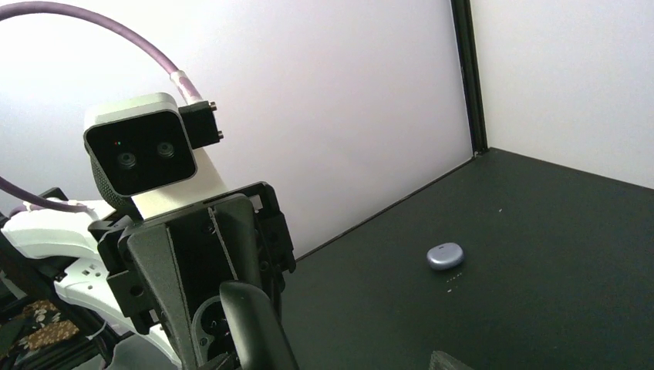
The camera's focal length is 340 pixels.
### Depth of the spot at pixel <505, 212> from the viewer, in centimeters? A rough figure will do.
65 cm.

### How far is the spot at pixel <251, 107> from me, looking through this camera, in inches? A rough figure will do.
I'd estimate 26 in.

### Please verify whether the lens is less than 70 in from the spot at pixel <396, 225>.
yes

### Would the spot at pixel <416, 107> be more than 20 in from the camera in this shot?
yes

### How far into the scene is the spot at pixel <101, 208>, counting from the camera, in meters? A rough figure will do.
Somewhere near 0.35 m.

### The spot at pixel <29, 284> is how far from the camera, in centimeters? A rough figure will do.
I'd estimate 41 cm.

